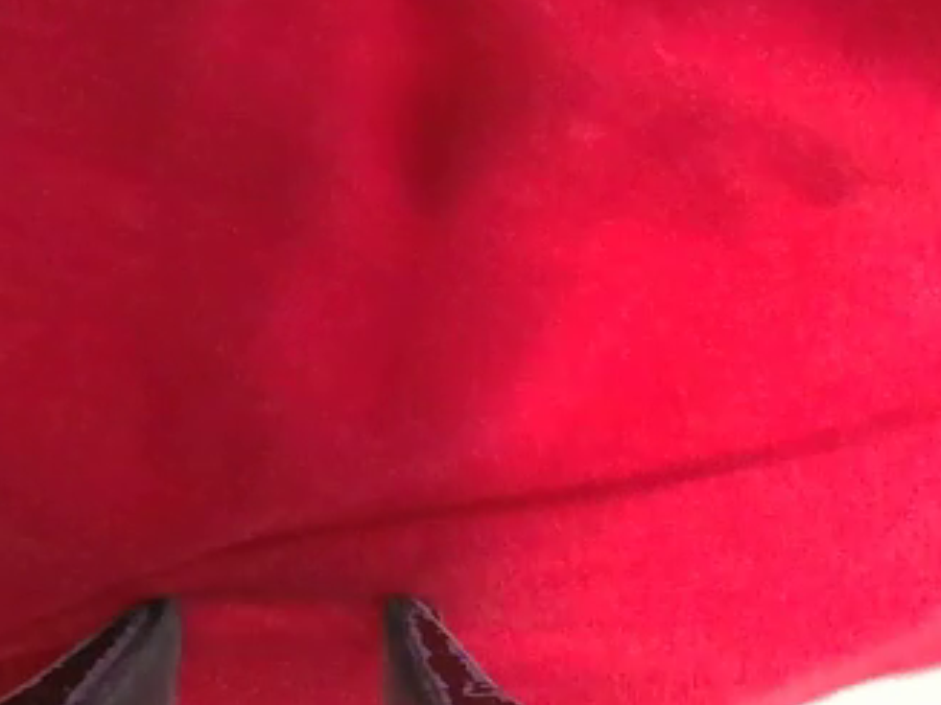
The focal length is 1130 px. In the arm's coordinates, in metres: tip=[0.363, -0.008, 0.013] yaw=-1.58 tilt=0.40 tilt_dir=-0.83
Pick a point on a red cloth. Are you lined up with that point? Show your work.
Red cloth: at (654, 231)
Where the gripper would land: (257, 585)
Error right in the picture ≈ 0.051 m
Error up in the picture ≈ 0.046 m
Picture right, in the arm's axes = (cos(yaw), sin(yaw)) = (cos(-1.58), sin(-1.58)) = (-0.009, -1.000)
Picture up, in the arm's axes = (-sin(yaw), cos(yaw)) = (1.000, -0.009)
Move = error right × picture right + error up × picture up = 0.051 × (-0.009, -1.000) + 0.046 × (1.000, -0.009) = (0.046, -0.051) m
Goal = tip + move = (0.363, -0.008) + (0.046, -0.051) = (0.409, -0.059) m
Length of the move = √(0.046² + (-0.051)²) = 0.069 m
Lined up (within 0.02 m)? 0.069 ≥ 0.02, so no
